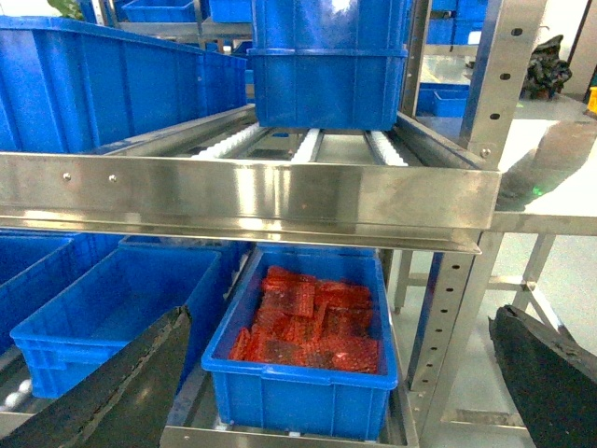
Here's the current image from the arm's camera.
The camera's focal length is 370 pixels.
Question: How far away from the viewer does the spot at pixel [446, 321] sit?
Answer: 69.2 centimeters

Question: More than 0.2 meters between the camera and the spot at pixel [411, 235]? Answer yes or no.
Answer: yes

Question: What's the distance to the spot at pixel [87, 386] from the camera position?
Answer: 6.8 centimeters

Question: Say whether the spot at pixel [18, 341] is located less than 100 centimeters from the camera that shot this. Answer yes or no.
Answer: yes

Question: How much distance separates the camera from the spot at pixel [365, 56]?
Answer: 79.9 centimeters

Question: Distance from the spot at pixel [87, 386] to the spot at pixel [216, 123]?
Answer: 82.8 centimeters

